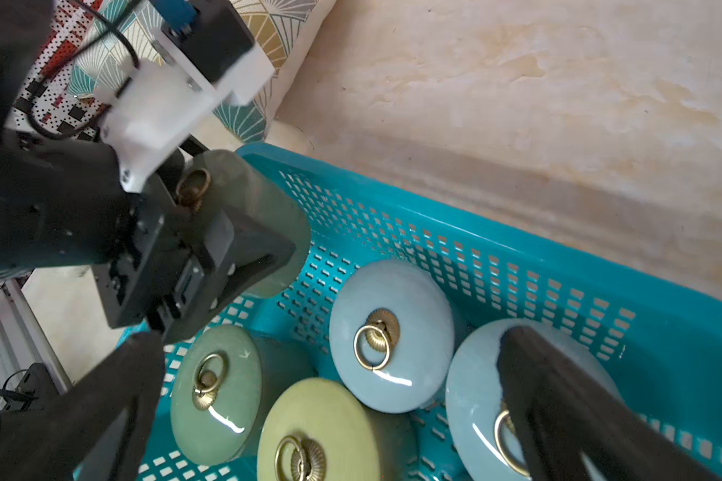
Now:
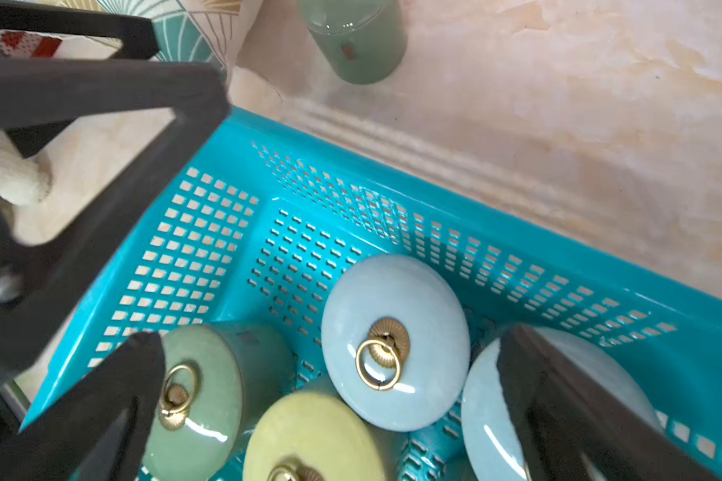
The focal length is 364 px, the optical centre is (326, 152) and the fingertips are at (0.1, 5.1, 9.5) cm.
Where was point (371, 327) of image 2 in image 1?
[368, 317]
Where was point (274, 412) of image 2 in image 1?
[286, 394]
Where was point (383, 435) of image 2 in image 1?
[377, 415]
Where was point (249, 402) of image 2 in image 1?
[267, 391]
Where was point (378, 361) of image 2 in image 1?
[372, 345]
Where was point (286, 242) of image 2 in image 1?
[311, 268]
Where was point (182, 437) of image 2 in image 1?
[207, 421]
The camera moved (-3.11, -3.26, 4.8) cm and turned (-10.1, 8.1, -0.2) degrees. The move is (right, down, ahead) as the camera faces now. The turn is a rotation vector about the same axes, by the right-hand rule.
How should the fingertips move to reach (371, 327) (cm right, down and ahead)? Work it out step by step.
In image 1: (368, 317)
Lens distortion: small
Without the rotation = (368, 317) rotated by (10.1, -8.1, 0.2) degrees = (315, 244)
Parallax in y = 244 - 327 = -83 px
Pixels from centre = 244 - 152 = 92 px
Depth = (focal length * move down - pixels from centre * move ahead) / parallax = (364 * (-3.26) - 92 * 4.8) / (-83) = (-1186.64 - 441.6) / (-83) = -1628.24 / (-83) = 19.6 cm
Right of the camera ≈ 2.5 cm
Down from the camera ≈ 8.8 cm
From the fingertips = (right, down, depth) - fingertips = (2.5, 8.8, 19.6) - (0.1, 5.1, 9.5) = (2.4, 3.7, 10.1) cm
Between the fingers? no
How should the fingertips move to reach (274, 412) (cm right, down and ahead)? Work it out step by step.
In image 1: (286, 394)
Lens distortion: small
Without the rotation = (286, 394) rotated by (10.1, -8.1, 0.2) degrees = (238, 315)
Parallax in y = 315 - 412 = -97 px
Pixels from centre = 315 - 152 = 163 px
Depth = (focal length * move down - pixels from centre * move ahead) / parallax = (364 * (-3.26) - 163 * 4.8) / (-97) = (-1186.64 - 782.4) / (-97) = -1969.04 / (-97) = 20.3 cm
Right of the camera ≈ -2.9 cm
Down from the camera ≈ 13.5 cm
From the fingertips = (right, down, depth) - fingertips = (-2.9, 13.5, 20.3) - (0.1, 5.1, 9.5) = (-3.0, 8.4, 10.8) cm
Between the fingers? no
